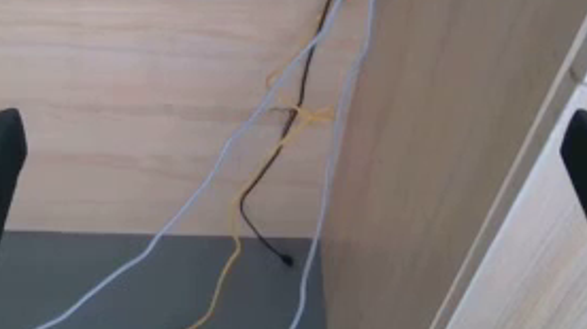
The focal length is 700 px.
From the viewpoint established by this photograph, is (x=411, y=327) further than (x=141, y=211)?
No

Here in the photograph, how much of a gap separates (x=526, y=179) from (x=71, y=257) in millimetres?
963

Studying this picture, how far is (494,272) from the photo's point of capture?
0.573 m

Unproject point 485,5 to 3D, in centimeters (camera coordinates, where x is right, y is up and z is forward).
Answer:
(15.5, 12.8, 58.6)

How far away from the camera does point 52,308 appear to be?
120.3 cm

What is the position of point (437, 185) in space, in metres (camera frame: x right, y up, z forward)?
(0.136, -0.021, 0.689)

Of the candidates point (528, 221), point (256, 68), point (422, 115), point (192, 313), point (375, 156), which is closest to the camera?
point (528, 221)

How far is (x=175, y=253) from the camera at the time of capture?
1289 mm

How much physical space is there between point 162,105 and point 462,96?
583 millimetres

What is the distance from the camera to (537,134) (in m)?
0.489

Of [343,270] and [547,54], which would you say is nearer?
[547,54]

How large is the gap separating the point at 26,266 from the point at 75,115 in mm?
322

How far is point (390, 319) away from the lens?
0.836 metres

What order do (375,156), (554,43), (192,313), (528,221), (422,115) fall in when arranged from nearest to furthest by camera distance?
(554,43) < (528,221) < (422,115) < (375,156) < (192,313)

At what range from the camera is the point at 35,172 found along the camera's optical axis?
120.1 centimetres

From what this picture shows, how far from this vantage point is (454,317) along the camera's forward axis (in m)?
0.640

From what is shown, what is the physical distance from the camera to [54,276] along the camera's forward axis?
4.066ft

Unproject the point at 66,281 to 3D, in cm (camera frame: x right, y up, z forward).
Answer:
(-39.9, -20.8, 123.8)

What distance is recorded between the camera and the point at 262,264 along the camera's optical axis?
50.78 inches

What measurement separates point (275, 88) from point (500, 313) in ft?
1.815

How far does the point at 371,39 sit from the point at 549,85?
497mm

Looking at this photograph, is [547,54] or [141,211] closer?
[547,54]

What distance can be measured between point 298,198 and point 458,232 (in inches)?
25.13
